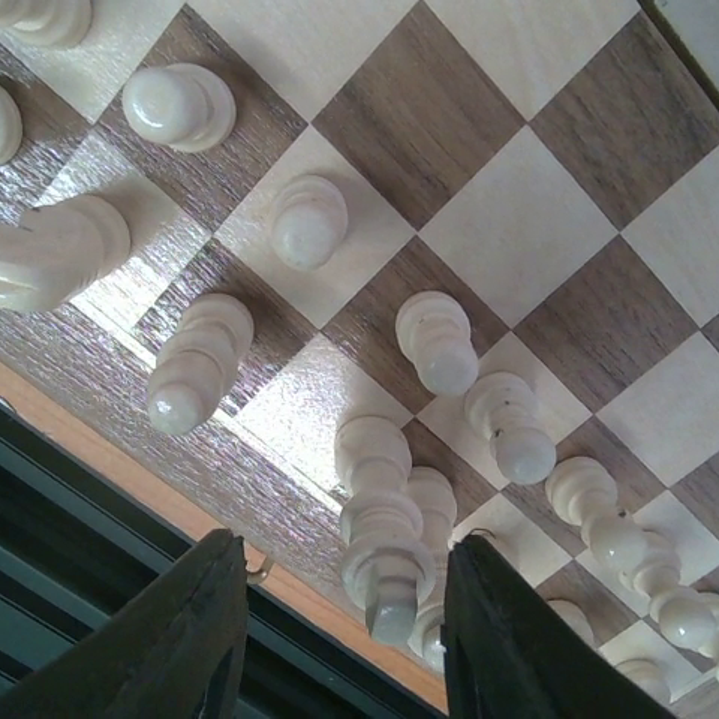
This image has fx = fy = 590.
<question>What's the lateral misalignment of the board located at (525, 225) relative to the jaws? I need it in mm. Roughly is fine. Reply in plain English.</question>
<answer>From here, 35 mm to the right.</answer>
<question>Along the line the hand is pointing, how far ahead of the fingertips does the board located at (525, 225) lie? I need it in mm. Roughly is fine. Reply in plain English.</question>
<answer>Close to 51 mm.</answer>
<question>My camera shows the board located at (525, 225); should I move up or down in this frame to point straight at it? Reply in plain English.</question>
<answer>I'd say up.</answer>
